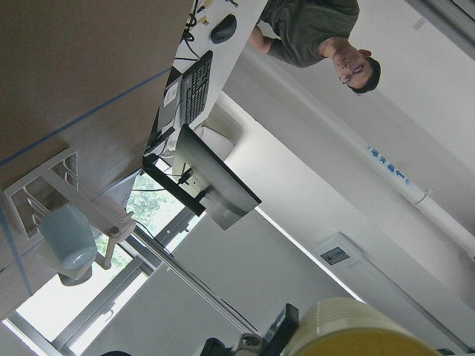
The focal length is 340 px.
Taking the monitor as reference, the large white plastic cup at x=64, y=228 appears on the left side in the photo.
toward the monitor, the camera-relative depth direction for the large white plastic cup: farther
